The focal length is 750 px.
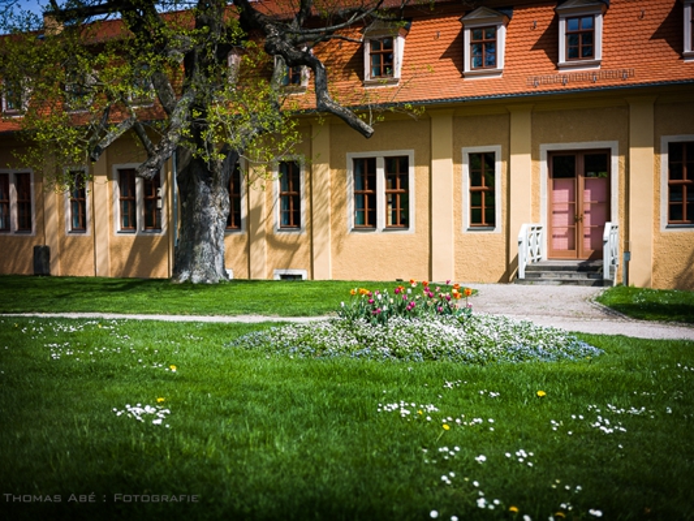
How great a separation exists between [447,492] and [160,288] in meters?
14.2

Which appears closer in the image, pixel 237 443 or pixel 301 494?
pixel 301 494

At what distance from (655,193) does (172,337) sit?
44.2ft

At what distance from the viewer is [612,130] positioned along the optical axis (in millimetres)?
18685

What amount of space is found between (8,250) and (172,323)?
18.4m

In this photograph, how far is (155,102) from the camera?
921 inches

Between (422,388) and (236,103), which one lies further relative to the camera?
(236,103)

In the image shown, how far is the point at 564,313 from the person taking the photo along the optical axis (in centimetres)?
1251

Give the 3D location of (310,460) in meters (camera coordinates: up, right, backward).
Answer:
(-1.19, -0.22, -4.50)

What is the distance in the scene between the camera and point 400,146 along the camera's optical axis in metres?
21.0

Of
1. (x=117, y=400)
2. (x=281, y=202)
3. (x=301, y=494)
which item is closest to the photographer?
(x=301, y=494)

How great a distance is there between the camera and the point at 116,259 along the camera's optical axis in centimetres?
2496

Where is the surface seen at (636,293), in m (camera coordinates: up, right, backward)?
(-0.69, 5.97, -15.45)

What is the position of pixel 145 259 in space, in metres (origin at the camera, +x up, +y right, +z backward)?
(0.02, -6.51, -24.43)

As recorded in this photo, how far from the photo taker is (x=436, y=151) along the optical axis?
2041 cm

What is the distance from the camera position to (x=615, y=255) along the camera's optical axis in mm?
17876

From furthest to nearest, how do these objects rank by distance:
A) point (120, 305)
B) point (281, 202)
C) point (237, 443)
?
point (281, 202), point (120, 305), point (237, 443)

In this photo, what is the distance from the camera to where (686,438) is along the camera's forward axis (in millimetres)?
5051

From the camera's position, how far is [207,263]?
728 inches

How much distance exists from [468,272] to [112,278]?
35.7ft

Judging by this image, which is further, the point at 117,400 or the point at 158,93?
the point at 158,93

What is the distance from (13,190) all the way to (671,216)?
2136 cm

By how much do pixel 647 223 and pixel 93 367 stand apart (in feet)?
49.0
